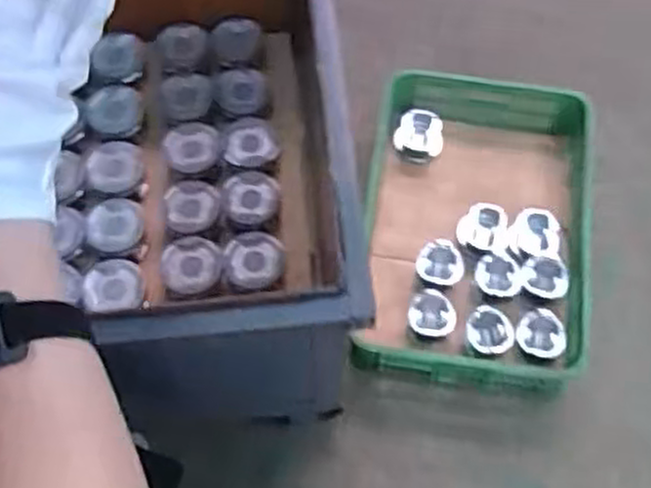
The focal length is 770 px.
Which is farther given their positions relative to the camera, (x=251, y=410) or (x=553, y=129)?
(x=553, y=129)

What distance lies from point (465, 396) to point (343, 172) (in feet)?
2.390

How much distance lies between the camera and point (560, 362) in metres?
1.343

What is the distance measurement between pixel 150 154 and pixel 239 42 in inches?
11.01

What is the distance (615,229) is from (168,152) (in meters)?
0.918

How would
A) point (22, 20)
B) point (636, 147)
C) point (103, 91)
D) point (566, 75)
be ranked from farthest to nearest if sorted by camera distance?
1. point (566, 75)
2. point (636, 147)
3. point (103, 91)
4. point (22, 20)

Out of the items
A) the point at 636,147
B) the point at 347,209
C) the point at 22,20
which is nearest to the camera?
the point at 22,20

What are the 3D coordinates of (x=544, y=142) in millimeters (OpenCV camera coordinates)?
(458, -212, 1605)

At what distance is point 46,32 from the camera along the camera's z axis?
416 millimetres

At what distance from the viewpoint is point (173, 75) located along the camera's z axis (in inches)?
52.01

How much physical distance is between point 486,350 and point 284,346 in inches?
17.79

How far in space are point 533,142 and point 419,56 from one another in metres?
0.354

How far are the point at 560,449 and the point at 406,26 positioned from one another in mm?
981

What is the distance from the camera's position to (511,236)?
148.3cm

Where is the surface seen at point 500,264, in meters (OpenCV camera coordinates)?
(0.331, 0.040, 1.453)

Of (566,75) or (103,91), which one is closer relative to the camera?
(103,91)

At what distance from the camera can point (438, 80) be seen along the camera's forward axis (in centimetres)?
157.0

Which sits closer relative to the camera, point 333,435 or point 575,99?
point 333,435

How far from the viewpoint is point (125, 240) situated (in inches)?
46.60

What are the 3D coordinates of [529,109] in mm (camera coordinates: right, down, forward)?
(424, -279, 1590)

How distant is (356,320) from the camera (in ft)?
2.563

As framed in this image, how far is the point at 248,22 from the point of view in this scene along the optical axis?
4.523 feet

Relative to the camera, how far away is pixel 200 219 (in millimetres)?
1205
